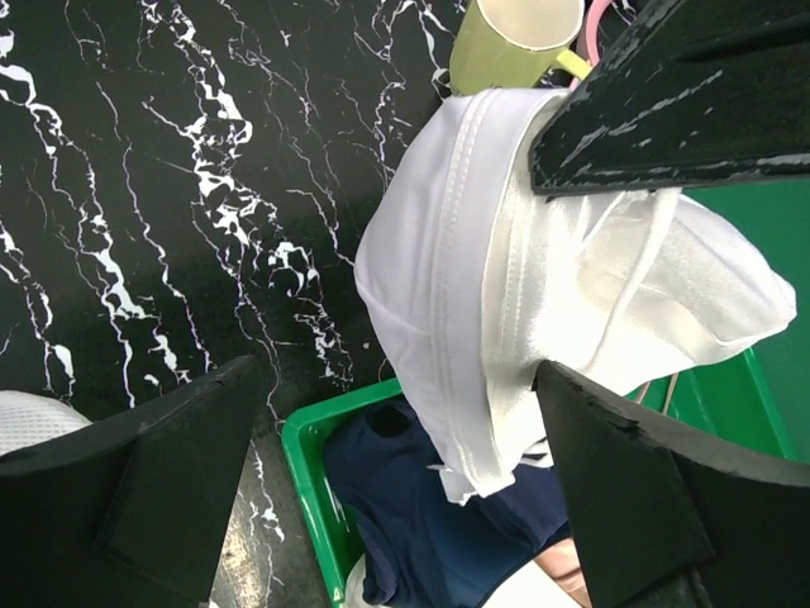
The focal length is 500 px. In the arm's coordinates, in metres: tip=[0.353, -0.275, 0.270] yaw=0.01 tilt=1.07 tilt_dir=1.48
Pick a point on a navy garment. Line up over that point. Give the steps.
Navy garment: at (437, 554)
Going straight down, the gripper lands at: (400, 372)
Offset right in the picture ≈ 0.055 m
Offset up in the picture ≈ -0.103 m
Picture right, in the arm's axes = (cos(yaw), sin(yaw)) = (cos(0.01), sin(0.01)) = (1.000, 0.010)
Picture up, in the arm's axes = (-sin(yaw), cos(yaw)) = (-0.010, 1.000)
Move = offset right × picture right + offset up × picture up = 0.055 × (1.000, 0.010) + (-0.103) × (-0.010, 1.000) = (0.056, -0.102) m
Goal = tip + move = (0.353, -0.275) + (0.056, -0.102) = (0.409, -0.377) m
Distance to move = √(0.056² + (-0.102)²) = 0.116 m
Already lined up (within 0.02 m)? 0.116 ≥ 0.02, so no
